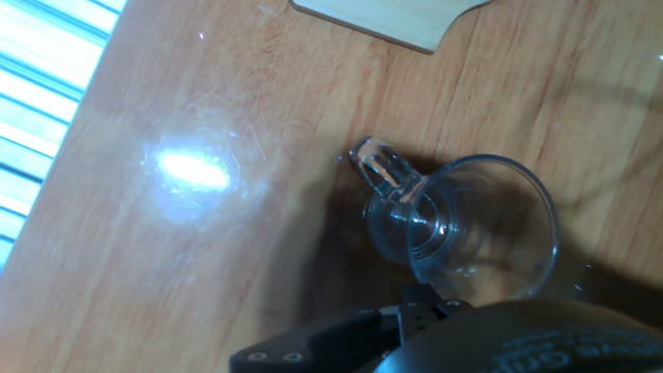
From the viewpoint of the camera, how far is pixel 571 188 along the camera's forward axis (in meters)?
0.421

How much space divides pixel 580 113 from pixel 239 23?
0.305 meters

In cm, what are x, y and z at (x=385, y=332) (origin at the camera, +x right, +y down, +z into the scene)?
(1.4, 4.1, 13.6)

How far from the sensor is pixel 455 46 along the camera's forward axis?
39.8 centimetres

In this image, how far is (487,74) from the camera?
0.404 m

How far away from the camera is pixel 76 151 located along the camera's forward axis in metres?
0.342

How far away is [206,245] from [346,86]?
6.57 inches

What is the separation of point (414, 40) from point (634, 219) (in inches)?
10.37

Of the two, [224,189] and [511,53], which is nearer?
[224,189]

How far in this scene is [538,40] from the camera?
0.413 m

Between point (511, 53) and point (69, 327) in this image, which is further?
point (511, 53)

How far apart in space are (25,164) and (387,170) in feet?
0.852

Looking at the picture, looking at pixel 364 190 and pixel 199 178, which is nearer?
pixel 199 178

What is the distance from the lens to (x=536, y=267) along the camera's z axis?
0.278 m

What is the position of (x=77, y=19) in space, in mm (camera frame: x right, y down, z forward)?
(-190, -124, 343)

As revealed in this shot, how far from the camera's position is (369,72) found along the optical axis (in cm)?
38.3

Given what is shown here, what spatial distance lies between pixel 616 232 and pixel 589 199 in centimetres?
4.2

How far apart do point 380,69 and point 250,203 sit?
0.152 m

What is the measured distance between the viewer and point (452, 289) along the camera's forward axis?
397 mm

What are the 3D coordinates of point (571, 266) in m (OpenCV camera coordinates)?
(0.209, 0.070, 0.422)

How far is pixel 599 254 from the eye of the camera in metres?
0.427
